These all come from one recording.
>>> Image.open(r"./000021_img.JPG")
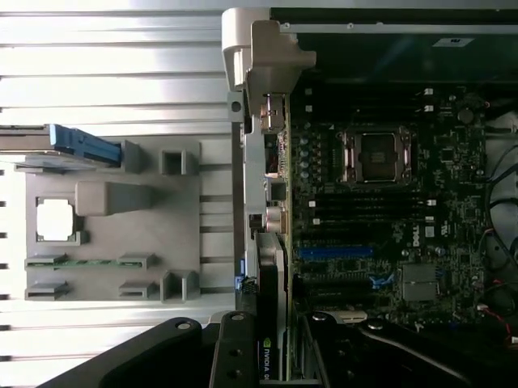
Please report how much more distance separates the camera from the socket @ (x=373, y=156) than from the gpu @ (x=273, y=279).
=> 26.0 cm.
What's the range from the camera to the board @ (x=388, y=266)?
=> 40.0 cm.
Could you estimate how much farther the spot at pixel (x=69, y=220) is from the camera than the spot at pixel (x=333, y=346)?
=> 29.7 cm.
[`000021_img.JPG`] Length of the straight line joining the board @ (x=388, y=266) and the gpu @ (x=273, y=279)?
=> 31.4 cm.
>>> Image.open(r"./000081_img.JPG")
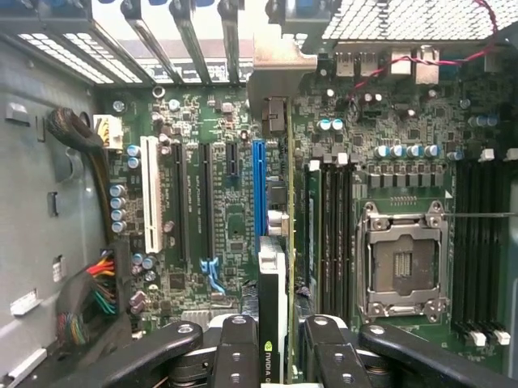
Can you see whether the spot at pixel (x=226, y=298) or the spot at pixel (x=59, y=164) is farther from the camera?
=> The spot at pixel (x=226, y=298).
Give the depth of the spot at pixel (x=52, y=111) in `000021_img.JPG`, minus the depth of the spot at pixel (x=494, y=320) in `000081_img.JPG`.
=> 14.3 cm.
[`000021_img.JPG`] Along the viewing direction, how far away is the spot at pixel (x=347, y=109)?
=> 39.3 cm.
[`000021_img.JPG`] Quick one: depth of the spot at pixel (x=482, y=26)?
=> 25.0 cm.
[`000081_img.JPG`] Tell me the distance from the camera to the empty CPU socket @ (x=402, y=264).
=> 25.8 cm.
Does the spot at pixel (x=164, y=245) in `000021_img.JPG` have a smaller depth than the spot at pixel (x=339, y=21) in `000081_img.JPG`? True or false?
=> False.
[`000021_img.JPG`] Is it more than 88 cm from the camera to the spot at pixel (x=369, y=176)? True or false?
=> False.
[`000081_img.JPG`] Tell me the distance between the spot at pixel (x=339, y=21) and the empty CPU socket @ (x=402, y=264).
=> 18.7 cm.
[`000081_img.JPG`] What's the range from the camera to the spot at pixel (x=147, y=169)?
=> 23.2 cm.
